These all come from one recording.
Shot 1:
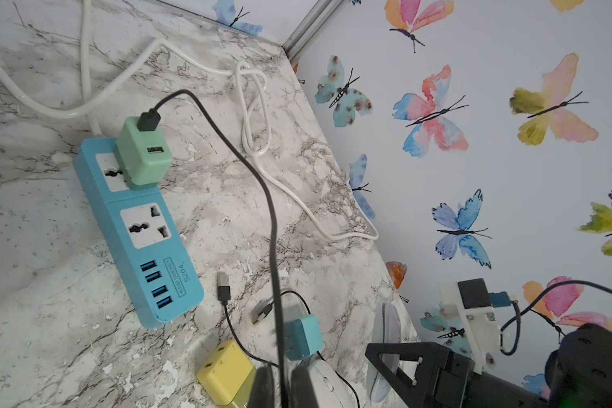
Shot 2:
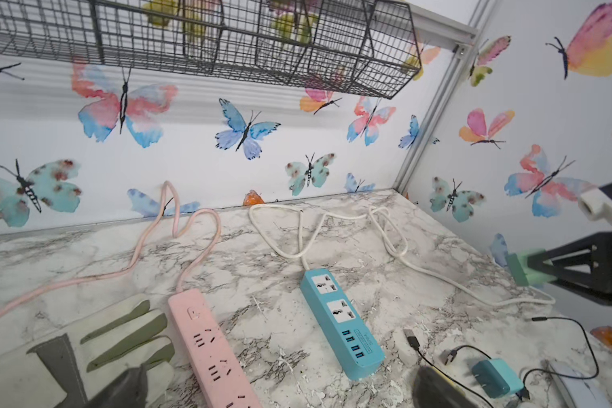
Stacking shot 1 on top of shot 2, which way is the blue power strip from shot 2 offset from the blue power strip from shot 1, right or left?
right
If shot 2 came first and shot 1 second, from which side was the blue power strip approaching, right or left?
right
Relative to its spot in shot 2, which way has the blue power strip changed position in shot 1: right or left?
left
